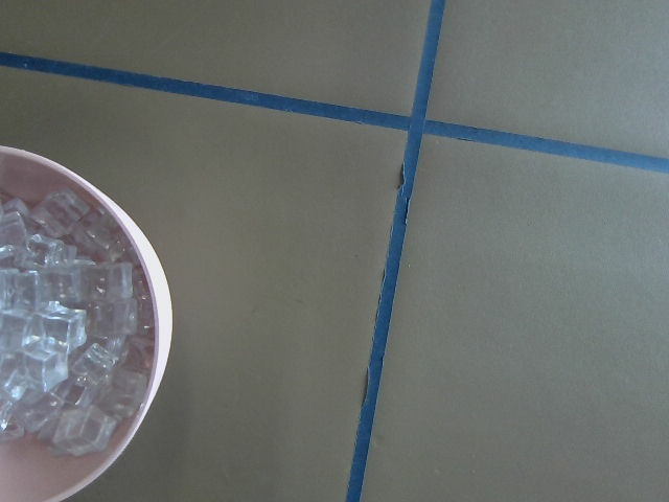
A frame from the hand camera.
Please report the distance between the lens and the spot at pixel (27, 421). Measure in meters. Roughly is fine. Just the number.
0.30
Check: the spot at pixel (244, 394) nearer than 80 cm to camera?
Yes.
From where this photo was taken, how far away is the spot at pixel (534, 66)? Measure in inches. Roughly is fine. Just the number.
14
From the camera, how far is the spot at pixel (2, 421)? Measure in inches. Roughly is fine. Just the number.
12
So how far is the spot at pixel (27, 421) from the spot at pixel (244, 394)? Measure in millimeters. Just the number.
136
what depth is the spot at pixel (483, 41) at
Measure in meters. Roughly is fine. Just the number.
0.35
